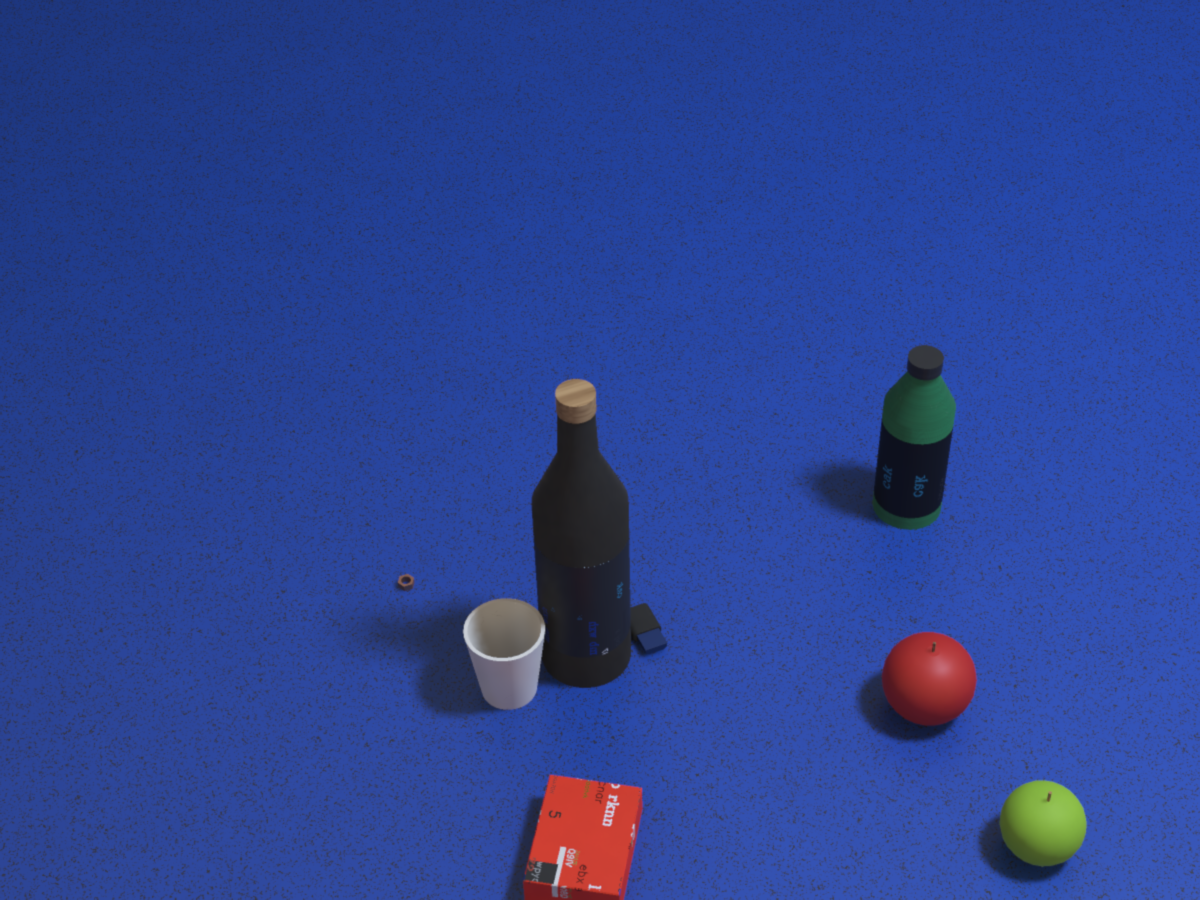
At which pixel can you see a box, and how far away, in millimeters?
(583, 841), 1484 millimeters

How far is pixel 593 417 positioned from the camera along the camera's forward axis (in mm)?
1451

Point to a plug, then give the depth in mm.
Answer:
[646, 629], 1655 mm

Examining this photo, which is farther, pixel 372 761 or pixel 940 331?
pixel 940 331

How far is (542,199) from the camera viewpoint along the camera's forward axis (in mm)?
2098

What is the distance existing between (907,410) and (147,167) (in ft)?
3.114

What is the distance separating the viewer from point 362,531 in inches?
69.23

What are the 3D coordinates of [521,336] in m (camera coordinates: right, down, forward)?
(-0.078, -0.113, 1.942)

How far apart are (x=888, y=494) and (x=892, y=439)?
0.218 feet

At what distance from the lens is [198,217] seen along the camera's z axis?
208.9 cm

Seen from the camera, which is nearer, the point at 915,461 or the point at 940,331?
the point at 915,461

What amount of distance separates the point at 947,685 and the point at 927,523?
0.234 meters

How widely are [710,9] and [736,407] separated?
2.282 feet

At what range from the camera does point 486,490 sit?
5.878 feet

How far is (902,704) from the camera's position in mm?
1560

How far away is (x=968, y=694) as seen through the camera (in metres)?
1.558

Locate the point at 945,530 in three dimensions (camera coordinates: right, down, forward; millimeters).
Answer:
(308, 72, 1744)

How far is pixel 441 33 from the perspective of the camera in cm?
233.1

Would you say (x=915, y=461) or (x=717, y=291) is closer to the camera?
(x=915, y=461)
